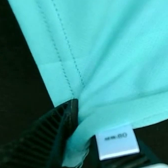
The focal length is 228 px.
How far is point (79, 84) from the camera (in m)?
0.134
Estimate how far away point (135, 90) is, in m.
0.136
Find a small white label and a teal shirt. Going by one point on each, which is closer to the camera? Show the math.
Small white label: pixel (116, 144), depth ~ 9.4 cm
Teal shirt: pixel (144, 32), depth ~ 12.7 cm
Comparison: 9.4 < 12.7
Closer to the camera: small white label
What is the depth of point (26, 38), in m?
0.124
